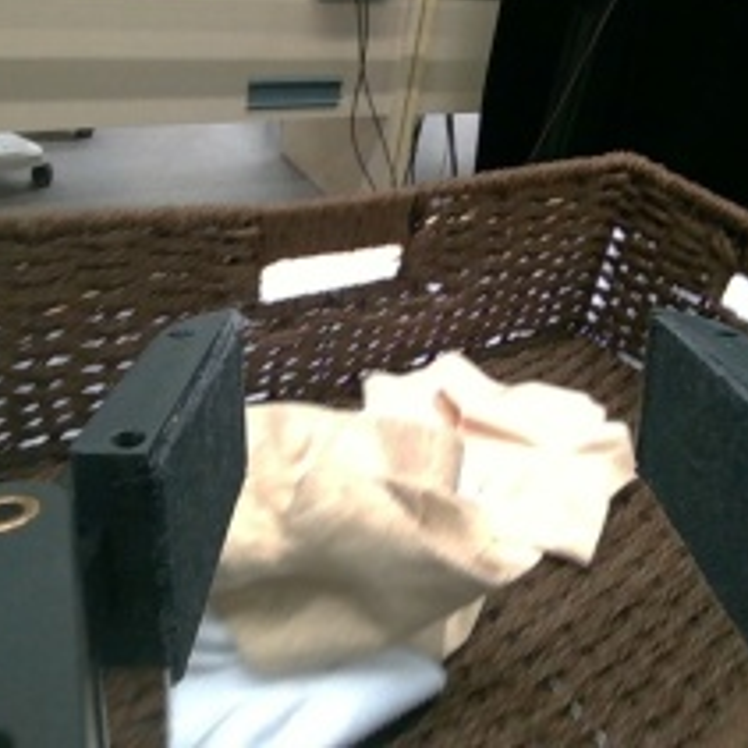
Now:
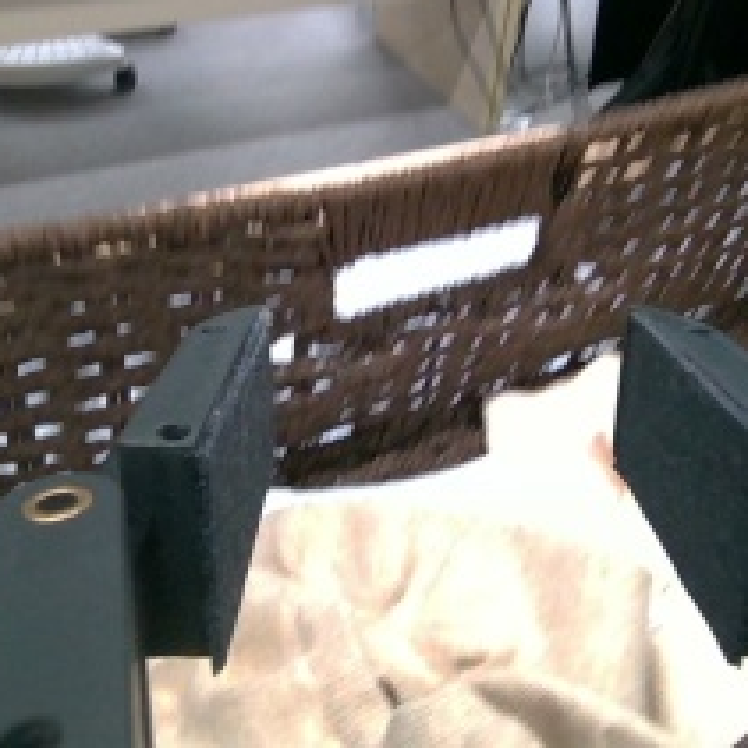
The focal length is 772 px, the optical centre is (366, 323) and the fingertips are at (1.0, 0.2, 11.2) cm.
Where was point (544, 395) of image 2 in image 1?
[408, 377]
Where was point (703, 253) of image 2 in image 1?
[518, 283]
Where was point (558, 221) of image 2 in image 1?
[413, 248]
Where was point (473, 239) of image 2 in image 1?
[356, 254]
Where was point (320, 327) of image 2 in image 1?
[250, 305]
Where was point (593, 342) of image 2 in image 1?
[441, 341]
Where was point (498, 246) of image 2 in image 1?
[373, 262]
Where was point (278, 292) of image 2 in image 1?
[224, 275]
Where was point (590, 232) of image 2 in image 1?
[436, 258]
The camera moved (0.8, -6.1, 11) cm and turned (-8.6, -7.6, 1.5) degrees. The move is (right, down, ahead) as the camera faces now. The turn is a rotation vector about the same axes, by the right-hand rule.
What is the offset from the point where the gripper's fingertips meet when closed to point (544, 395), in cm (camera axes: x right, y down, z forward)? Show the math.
In image 1: (408, 377)
Lens distortion: small
Corrected for the turn = (408, 377) rotated by (8.6, 7.6, -1.5) degrees = (512, 258)
Parallax in y = 258 - 395 = -137 px
Pixels from centre = 258 - 323 = -65 px
Depth = (focal length * move down - pixels from centre * move ahead) / parallax = (772 * (-6.1) - (-65) * 11) / (-137) = (-4709.2 - (-715)) / (-137) = -3994.2 / (-137) = 29.2 cm
Right of the camera = (x - centre x) * depth / focal length = (544 - 366) * 29.2 / 772 = 6.7 cm
Down from the camera = (y - centre y) * depth / focal length = (395 - 323) * 29.2 / 772 = 2.7 cm
From the fingertips = (right, down, depth) - fingertips = (6.7, 2.7, 29.2) - (1.0, 0.2, 11.2) = (5.7, 2.5, 18.0) cm
Between the fingers? no
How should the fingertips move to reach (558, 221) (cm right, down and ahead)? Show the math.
In image 1: (413, 248)
Lens distortion: small
Corrected for the turn = (413, 248) rotated by (8.6, 7.6, -1.5) degrees = (516, 123)
Parallax in y = 123 - 221 = -98 px
Pixels from centre = 123 - 323 = -200 px
Depth = (focal length * move down - pixels from centre * move ahead) / parallax = (772 * (-6.1) - (-200) * 11) / (-98) = (-4709.2 - (-2200)) / (-98) = -2509.2 / (-98) = 25.6 cm
Right of the camera = (x - centre x) * depth / focal length = (558 - 366) * 25.6 / 772 = 6.4 cm
Down from the camera = (y - centre y) * depth / focal length = (221 - 323) * 25.6 / 772 = -3.4 cm
From the fingertips = (right, down, depth) - fingertips = (6.4, -3.4, 25.6) - (1.0, 0.2, 11.2) = (5.4, -3.6, 14.4) cm
Between the fingers? no
